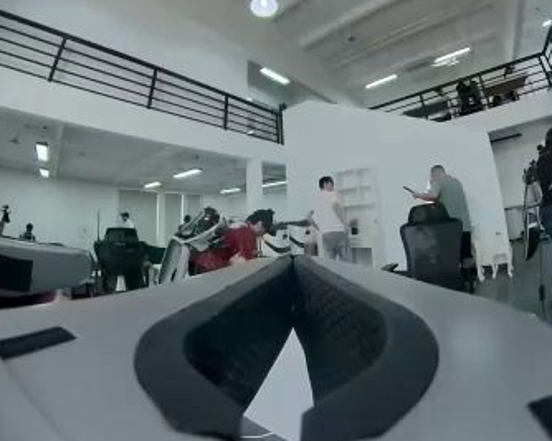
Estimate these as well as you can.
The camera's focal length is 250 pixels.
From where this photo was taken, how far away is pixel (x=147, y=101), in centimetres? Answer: 322.1
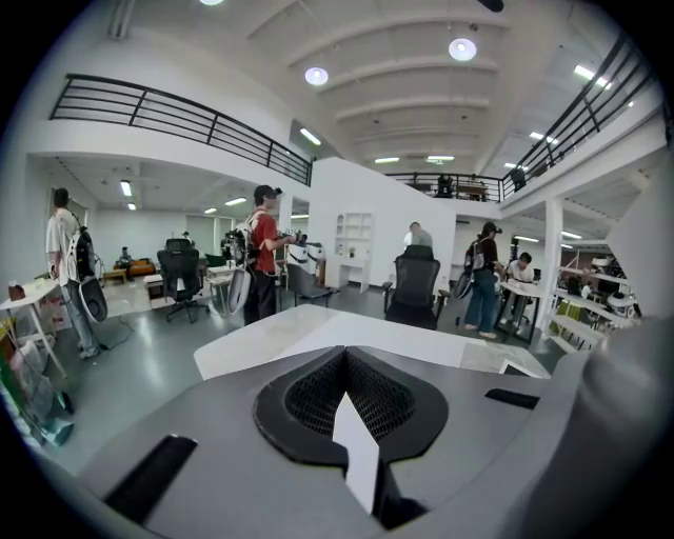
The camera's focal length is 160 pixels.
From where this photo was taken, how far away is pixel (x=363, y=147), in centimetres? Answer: 570.2
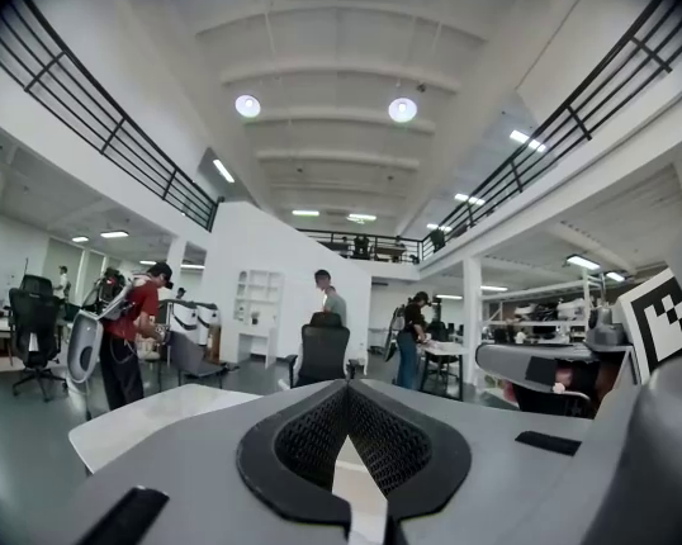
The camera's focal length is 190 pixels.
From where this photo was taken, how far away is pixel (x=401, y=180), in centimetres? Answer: 591.5
